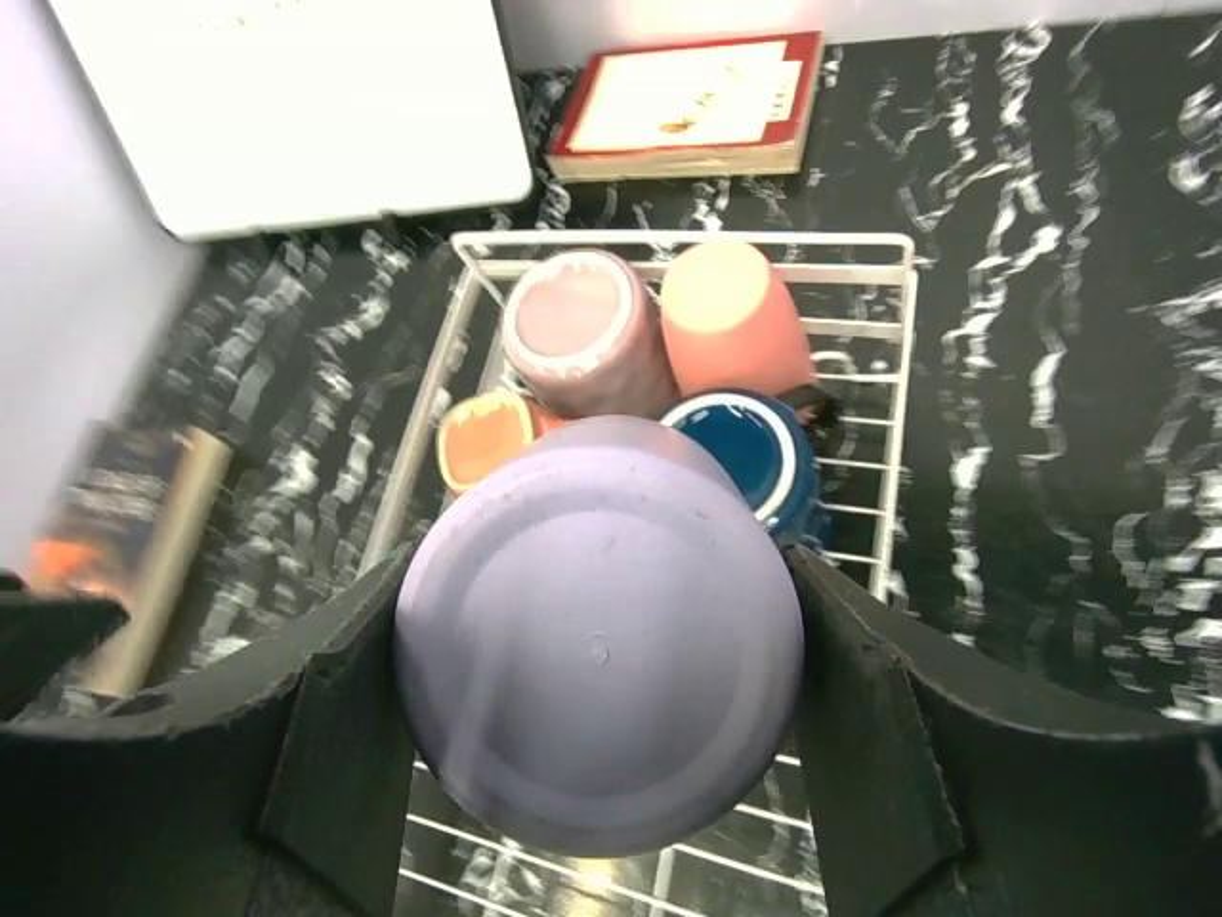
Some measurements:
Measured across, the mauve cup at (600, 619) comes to 2.3 inches.
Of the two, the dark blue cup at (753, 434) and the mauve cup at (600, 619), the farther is the dark blue cup.
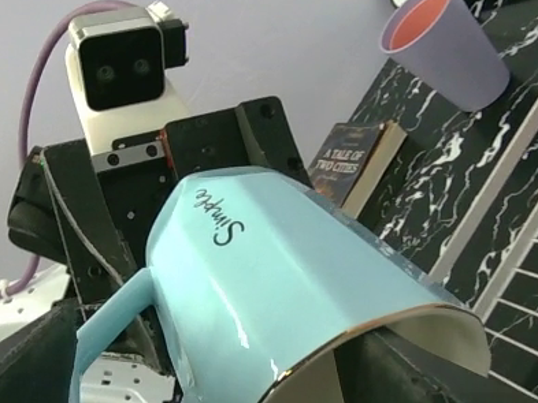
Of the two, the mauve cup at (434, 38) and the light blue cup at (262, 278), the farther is the mauve cup.
